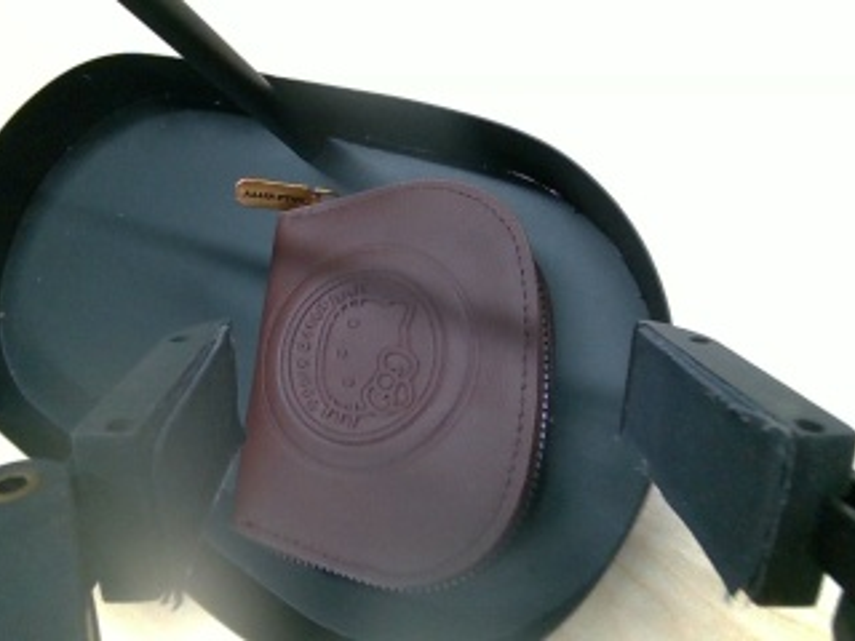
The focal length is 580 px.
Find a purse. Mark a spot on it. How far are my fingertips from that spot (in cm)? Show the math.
Where the fingertips would meet: at (424, 354), depth ≈ 11.2 cm
Purse: at (402, 388), depth ≈ 14.9 cm
Ahead = object depth − fingertip depth = 14.9 − 11.2 = 3.7 cm
Right of the fingertips ≈ -0.3 cm
Down from the fingertips ≈ 1.1 cm
Distance = √(ahead² + right² + down²) = √(3.7² + (-0.3)² + 1.1²) = 3.9 cm
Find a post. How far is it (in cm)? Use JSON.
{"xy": [201, 54], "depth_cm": 16.5}
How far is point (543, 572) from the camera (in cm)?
14.8
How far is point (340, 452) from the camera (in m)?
0.151
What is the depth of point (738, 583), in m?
0.075
